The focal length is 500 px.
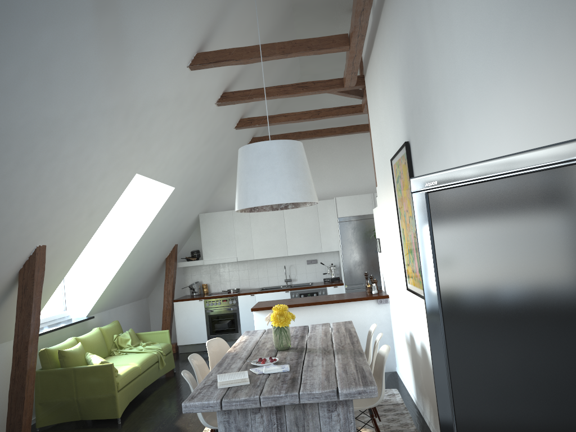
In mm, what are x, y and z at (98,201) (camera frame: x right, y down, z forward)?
(-1910, -150, 5018)

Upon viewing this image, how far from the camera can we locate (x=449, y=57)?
97.8 inches

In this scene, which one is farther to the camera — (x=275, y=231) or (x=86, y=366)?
(x=275, y=231)

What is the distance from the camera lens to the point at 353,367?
330 cm

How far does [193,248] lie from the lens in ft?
30.5

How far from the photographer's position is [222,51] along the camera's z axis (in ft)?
16.1

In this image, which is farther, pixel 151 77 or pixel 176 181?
pixel 176 181

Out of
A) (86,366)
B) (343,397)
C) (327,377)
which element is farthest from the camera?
(86,366)

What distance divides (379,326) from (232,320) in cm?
320

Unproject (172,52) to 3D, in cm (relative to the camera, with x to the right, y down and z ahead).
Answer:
(-105, -148, 452)

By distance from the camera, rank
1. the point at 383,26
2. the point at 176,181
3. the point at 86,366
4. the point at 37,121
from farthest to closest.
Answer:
the point at 176,181
the point at 86,366
the point at 383,26
the point at 37,121

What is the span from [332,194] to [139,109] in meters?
5.09

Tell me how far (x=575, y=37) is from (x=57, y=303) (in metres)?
27.8

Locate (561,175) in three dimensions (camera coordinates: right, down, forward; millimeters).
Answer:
(386, -57, 705)

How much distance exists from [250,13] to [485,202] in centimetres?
525

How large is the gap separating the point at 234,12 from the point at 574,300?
5060 mm

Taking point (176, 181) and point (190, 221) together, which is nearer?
point (176, 181)

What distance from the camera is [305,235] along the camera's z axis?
871cm

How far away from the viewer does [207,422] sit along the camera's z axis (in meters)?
3.59

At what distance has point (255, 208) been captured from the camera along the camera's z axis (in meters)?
4.40

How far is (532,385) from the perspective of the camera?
761mm

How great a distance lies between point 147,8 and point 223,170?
15.8 ft

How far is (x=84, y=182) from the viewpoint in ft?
14.9
